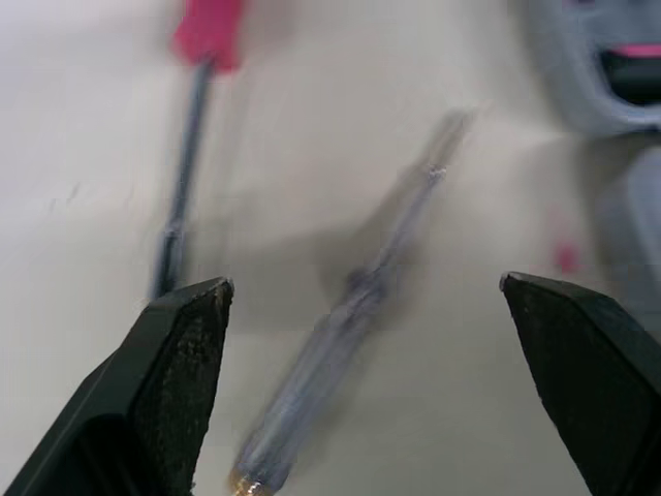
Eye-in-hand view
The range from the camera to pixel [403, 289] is 12.0cm.
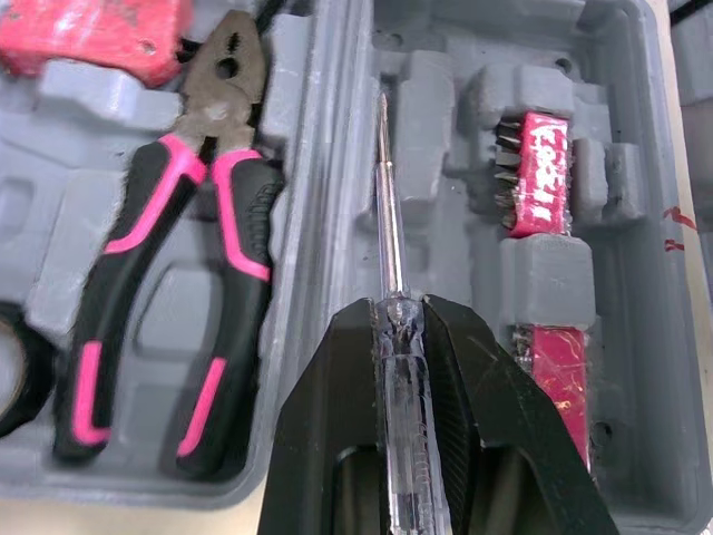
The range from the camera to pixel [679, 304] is 13.7cm.
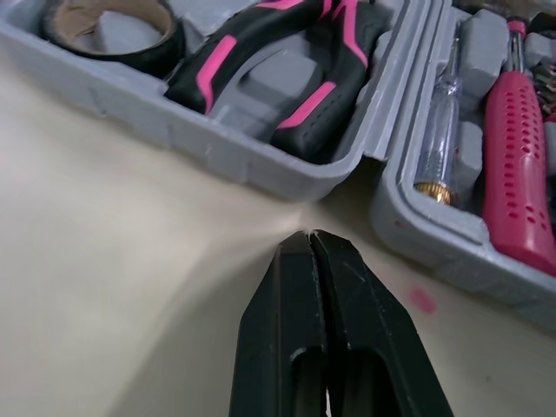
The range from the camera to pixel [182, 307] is 8.6cm.
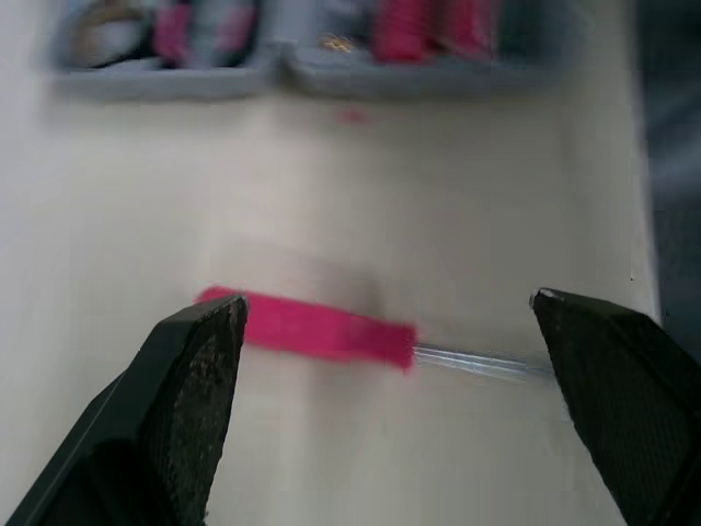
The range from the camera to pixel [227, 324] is 8.9cm.
